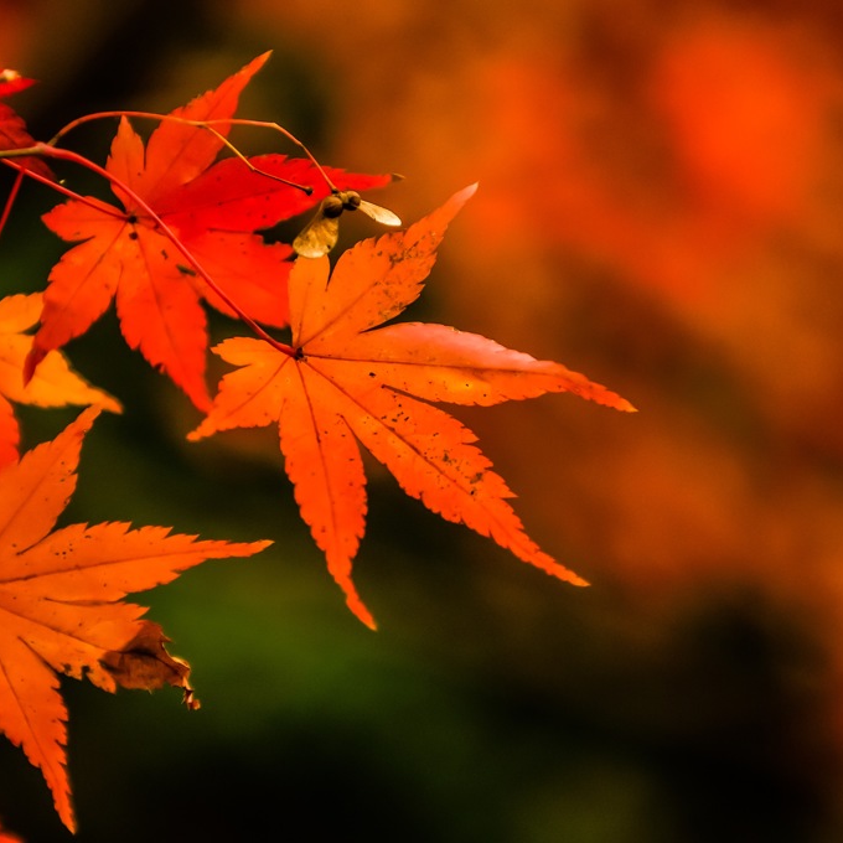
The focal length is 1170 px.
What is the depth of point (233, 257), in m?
0.193
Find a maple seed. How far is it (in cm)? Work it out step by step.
Pixel: (331, 218)
Endpoints: (293, 244), (378, 205)
Size in the image = √((378 - 293)² + (244 - 205)²) = 94 px
Actual size ≈ 1.3 cm
Distance from the camera = focal length · actual size / size in the image = 1170 · 1.3 / 94 = 16.2 cm
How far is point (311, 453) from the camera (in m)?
0.187
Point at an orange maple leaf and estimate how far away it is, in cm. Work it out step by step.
Pixel: (383, 399)
Endpoints: (291, 273), (570, 582)
Size in the image = √((570 - 291)² + (582 - 273)²) = 416 px
Actual size ≈ 6.6 cm
Distance from the camera = focal length · actual size / size in the image = 1170 · 6.6 / 416 = 18.6 cm
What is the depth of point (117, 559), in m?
0.176
